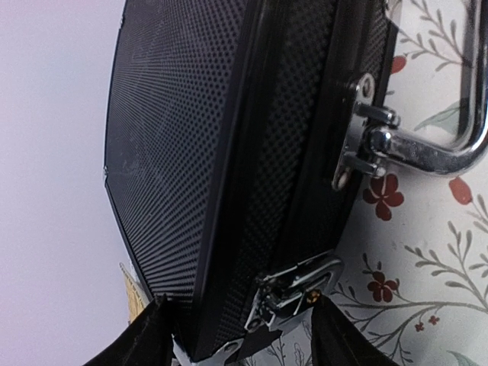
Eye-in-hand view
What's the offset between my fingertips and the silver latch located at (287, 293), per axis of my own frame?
Right by 0.015 m, up by 0.019 m and back by 0.007 m.
